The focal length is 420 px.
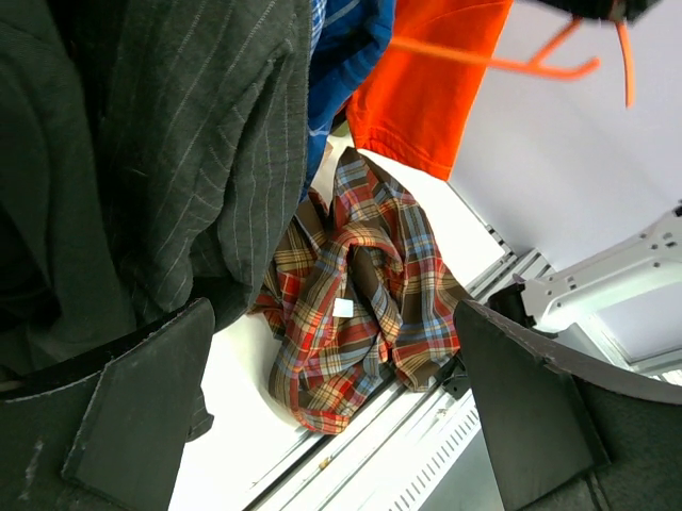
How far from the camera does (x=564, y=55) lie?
0.660 meters

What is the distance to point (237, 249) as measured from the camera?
31.3 centimetres

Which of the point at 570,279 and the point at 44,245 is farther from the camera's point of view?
the point at 570,279

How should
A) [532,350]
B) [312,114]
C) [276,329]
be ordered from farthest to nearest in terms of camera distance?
[276,329]
[312,114]
[532,350]

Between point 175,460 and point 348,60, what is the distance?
0.233 meters

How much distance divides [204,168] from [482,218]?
791 millimetres

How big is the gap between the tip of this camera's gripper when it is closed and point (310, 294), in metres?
0.299

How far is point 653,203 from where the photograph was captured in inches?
26.08

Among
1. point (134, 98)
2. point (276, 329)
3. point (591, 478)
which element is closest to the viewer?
point (591, 478)

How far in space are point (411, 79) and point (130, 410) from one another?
446 mm

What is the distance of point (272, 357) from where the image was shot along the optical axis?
0.512 meters

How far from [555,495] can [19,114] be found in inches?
6.53

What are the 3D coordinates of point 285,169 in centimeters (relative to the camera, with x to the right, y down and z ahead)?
(-3.6, -5.6, 25.9)

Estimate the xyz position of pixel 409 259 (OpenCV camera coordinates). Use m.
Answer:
(0.089, 0.000, 0.552)

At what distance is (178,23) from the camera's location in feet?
0.551

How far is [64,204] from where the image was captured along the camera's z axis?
0.465 feet

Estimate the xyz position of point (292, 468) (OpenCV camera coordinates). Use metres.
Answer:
(-0.056, 0.234, 0.460)

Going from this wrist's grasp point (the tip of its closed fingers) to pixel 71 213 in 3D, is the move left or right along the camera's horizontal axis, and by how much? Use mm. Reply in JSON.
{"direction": "left", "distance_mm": 94}

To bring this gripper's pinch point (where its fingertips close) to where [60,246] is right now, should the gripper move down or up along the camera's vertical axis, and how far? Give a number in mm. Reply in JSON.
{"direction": "up", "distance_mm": 24}

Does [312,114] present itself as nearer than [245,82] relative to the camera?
No

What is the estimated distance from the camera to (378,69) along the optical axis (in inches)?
17.92

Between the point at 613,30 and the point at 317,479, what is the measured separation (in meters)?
0.734

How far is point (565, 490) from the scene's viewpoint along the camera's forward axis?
8.2 centimetres

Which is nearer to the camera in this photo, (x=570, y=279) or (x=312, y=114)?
(x=312, y=114)

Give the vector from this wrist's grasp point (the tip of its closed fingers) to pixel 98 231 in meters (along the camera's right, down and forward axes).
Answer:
(-0.097, -0.031, 0.018)

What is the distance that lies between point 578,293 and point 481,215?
445mm

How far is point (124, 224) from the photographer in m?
0.265
